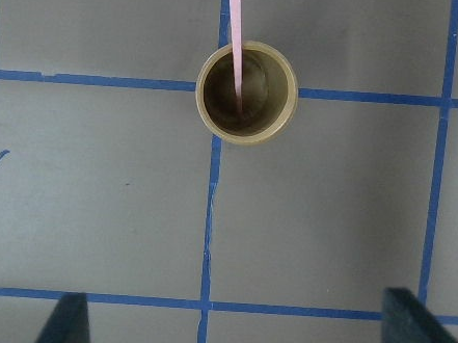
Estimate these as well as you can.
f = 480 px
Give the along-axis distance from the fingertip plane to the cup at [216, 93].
0.346 metres forward.

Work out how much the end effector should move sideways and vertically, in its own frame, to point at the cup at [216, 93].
0.008 metres right; 0.055 metres up.

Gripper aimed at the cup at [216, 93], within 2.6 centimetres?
No

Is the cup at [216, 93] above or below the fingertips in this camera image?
Above.

